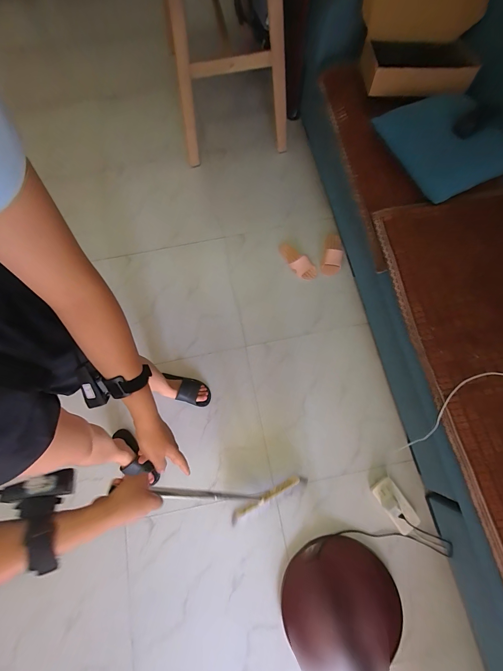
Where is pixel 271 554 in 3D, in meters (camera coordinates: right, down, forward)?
(0.074, 0.805, 0.970)

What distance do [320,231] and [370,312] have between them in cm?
49.6

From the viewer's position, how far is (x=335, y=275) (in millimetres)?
1323

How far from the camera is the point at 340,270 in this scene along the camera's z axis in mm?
1325

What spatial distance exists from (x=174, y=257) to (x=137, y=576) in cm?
138.1

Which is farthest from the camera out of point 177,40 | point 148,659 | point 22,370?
point 177,40

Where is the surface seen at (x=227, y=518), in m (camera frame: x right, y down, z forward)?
(-0.092, 0.715, 1.027)

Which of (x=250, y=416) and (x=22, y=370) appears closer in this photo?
(x=22, y=370)

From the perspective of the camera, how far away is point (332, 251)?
1.301m

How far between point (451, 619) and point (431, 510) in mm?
310

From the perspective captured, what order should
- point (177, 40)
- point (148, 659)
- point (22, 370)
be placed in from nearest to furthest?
point (22, 370) < point (148, 659) < point (177, 40)

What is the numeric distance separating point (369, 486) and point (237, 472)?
1.694 ft

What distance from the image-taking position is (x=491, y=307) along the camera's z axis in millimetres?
838

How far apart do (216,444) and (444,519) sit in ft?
2.800

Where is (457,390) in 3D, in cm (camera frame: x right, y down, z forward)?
(58.6, 15.7, 74.8)

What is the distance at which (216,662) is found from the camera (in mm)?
891

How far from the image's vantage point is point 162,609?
94.6cm

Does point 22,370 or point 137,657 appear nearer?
point 22,370

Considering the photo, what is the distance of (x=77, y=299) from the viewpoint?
0.316 m

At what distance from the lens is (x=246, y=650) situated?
2.909ft

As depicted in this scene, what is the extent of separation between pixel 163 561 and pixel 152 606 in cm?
13.2

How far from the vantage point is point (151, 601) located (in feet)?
3.124
